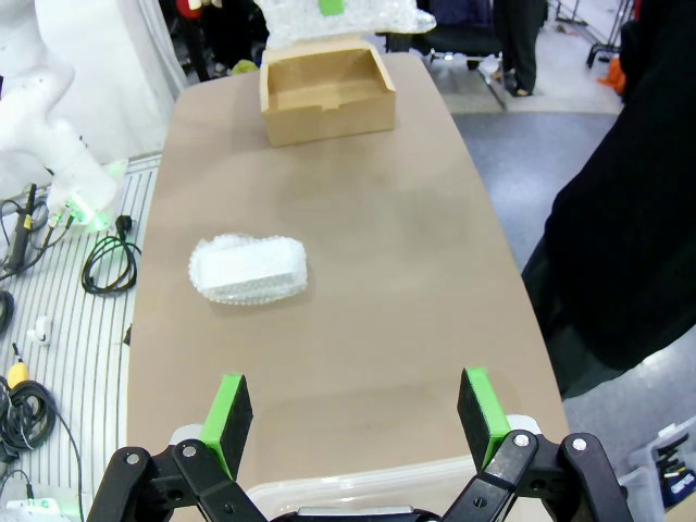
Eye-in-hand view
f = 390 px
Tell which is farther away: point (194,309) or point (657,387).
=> Point (657,387)
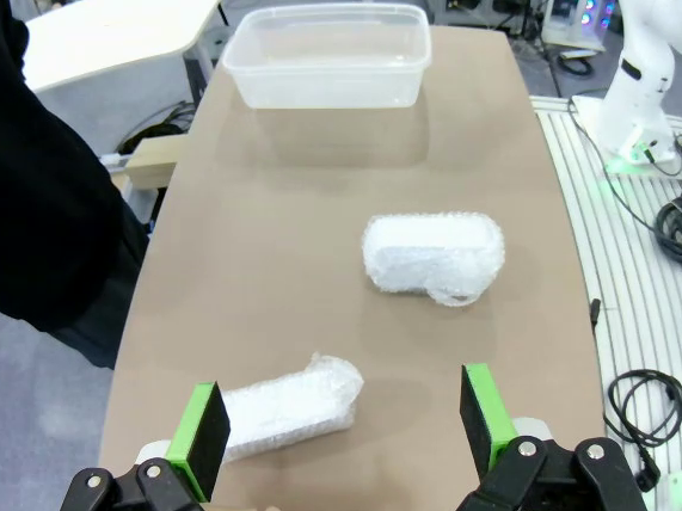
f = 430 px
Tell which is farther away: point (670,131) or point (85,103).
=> Point (85,103)
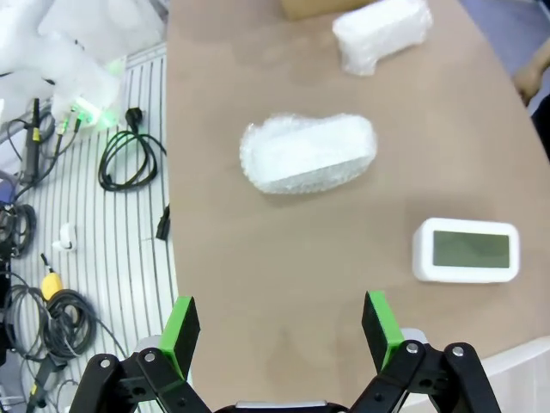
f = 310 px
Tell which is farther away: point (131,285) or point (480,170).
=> Point (131,285)
